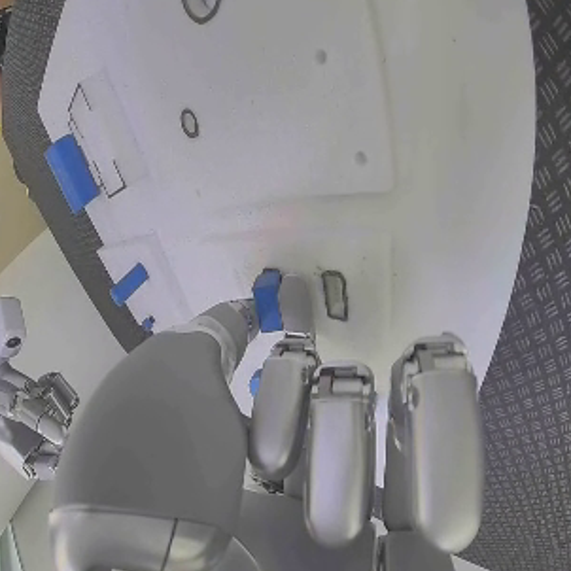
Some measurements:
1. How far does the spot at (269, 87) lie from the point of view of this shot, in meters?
0.093 m
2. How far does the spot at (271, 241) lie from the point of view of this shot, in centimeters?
13.7 cm
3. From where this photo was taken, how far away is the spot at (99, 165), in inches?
6.2 in
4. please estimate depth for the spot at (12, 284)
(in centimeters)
87.1 cm
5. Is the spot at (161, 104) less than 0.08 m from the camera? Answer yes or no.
no
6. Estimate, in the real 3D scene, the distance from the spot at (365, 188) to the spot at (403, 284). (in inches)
1.6 in
